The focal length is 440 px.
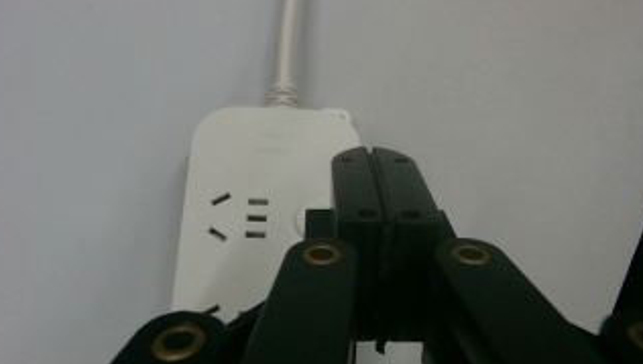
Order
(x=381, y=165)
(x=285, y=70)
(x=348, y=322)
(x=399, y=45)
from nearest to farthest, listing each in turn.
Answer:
(x=348, y=322) < (x=381, y=165) < (x=285, y=70) < (x=399, y=45)

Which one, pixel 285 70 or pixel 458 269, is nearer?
pixel 458 269

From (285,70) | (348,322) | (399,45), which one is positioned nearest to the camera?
(348,322)

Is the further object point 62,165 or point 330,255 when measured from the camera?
point 62,165

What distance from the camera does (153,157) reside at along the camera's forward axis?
214 mm

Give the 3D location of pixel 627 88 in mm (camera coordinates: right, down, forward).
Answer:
(155, -47, 219)

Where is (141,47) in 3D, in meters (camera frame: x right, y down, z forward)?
(-0.092, -0.068, 0.232)

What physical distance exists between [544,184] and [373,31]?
0.114 meters

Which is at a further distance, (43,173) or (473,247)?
(43,173)

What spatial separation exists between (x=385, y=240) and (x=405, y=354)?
11.6cm

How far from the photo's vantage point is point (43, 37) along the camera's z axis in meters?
0.236

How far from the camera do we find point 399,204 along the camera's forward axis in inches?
3.70

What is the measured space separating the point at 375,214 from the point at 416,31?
168 mm

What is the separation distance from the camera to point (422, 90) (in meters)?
0.221

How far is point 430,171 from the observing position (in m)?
0.208

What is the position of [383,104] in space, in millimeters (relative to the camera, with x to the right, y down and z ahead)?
(31, -38, 219)

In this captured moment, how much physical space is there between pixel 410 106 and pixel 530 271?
0.313 feet

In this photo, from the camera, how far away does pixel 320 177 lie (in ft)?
0.580

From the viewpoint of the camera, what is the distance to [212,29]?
0.234m

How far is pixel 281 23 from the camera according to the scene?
216 millimetres

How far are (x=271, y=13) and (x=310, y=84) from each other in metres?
0.046

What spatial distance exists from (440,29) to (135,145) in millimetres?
164

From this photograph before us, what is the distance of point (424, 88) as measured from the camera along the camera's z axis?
0.221m
